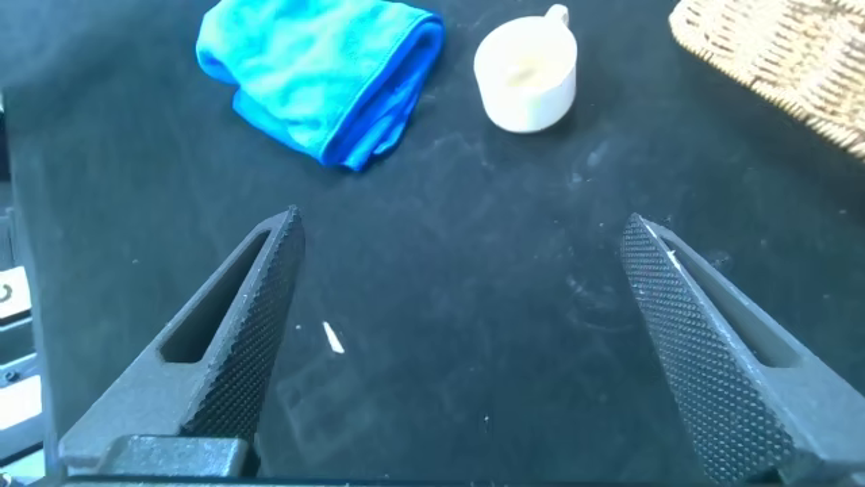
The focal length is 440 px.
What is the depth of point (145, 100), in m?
0.382
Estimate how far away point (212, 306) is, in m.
0.095
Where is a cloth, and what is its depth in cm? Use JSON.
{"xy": [326, 60], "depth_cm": 28.8}
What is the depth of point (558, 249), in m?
0.234
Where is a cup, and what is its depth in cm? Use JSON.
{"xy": [527, 52], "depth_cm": 25.1}
